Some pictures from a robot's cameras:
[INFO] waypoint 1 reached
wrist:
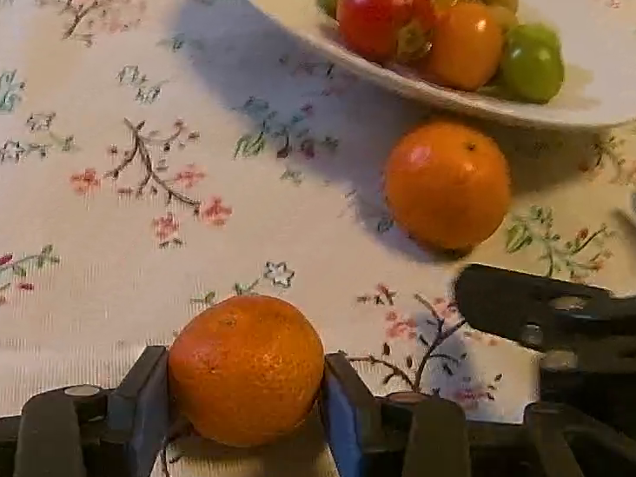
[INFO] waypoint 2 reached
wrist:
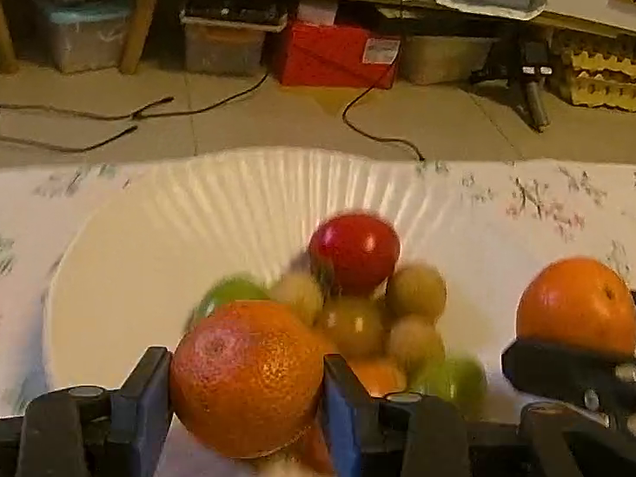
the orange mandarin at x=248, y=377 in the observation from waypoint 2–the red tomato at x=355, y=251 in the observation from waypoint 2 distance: 0.138 m.
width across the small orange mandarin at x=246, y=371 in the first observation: 0.033 m.
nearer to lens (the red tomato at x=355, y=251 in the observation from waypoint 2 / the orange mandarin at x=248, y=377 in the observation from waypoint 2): The orange mandarin.
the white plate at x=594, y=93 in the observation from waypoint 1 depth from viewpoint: 0.251 m.
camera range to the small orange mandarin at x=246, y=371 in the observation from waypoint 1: 0.132 m.
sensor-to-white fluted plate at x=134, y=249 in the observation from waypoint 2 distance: 0.256 m.
